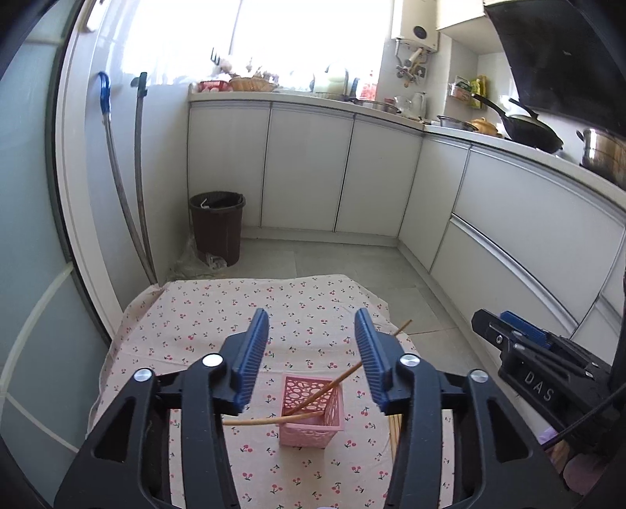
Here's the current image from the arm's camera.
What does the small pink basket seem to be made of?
It seems to be made of plastic.

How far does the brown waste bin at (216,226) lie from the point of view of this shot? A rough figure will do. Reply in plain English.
I'd estimate 91 cm.

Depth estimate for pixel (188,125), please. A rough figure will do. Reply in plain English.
Around 91 cm.

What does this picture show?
It shows a gripper's view of a small pink basket and wooden sticks on a patterned cloth in a white kitchen.

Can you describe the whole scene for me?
A gripper with two blue-padded fingers points toward a pale cloth with a small red print, where a small pink basket has thin wooden sticks resting across it. Behind it is a kitchen with white cabinets along the back and right, with pans on the counter and a bright window above. A dark brown bin stands in the back left corner, near two long handles leaning against the wall.

